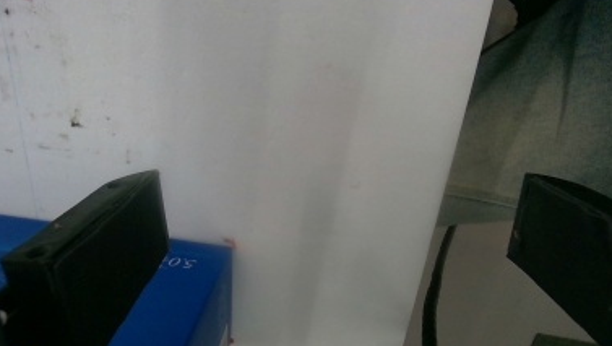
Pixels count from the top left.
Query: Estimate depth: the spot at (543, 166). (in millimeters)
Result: 331 mm
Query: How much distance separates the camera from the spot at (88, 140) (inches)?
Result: 10 in
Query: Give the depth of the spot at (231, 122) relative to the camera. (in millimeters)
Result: 233 mm
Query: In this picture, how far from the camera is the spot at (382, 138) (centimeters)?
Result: 23 cm
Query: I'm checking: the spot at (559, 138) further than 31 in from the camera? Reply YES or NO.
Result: NO
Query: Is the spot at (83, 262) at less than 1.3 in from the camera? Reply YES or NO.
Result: NO
